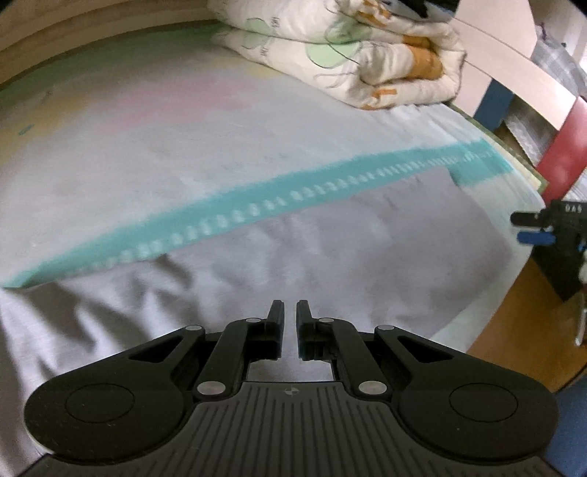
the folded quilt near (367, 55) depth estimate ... 410 millimeters
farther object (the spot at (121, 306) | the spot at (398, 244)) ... the spot at (398, 244)
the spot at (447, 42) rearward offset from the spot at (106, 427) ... 403 millimeters
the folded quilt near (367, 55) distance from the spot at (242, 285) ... 473 millimeters
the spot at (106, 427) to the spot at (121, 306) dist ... 199 millimeters
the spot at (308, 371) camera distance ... 188 millimeters
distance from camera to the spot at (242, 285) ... 239 millimeters
